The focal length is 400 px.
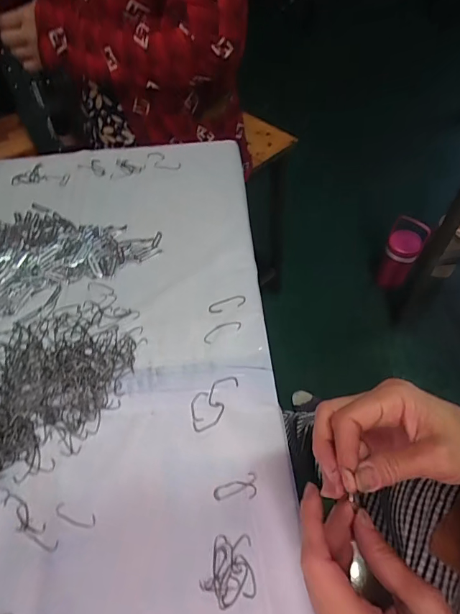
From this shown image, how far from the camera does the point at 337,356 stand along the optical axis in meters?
1.294

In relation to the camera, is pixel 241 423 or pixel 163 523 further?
pixel 241 423

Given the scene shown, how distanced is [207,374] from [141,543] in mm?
178

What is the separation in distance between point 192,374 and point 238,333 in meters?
0.077

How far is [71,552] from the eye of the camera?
1.214ft

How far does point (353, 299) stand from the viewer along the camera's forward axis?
5.167 ft

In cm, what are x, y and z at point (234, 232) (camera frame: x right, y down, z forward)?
(0.7, -11.1, 60.2)

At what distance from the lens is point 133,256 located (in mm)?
576

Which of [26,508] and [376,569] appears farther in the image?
[26,508]

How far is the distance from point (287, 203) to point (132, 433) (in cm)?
103.5

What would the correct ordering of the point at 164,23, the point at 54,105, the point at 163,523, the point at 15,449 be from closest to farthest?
1. the point at 163,523
2. the point at 15,449
3. the point at 164,23
4. the point at 54,105

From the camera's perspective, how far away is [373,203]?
1.500 metres

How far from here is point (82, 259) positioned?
567 millimetres

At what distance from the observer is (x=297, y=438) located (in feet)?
2.790

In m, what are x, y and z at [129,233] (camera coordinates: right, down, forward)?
(-0.152, -0.111, 0.609)

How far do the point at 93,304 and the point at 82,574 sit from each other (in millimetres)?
302

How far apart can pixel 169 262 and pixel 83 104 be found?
418 millimetres

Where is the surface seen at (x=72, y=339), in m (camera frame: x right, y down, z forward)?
(-0.195, 0.041, 0.502)

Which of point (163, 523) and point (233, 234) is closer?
point (163, 523)

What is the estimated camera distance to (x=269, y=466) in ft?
1.331

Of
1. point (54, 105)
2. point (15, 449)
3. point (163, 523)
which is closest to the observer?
point (163, 523)

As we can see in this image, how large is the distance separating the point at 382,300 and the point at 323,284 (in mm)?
231

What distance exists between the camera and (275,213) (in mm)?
1347
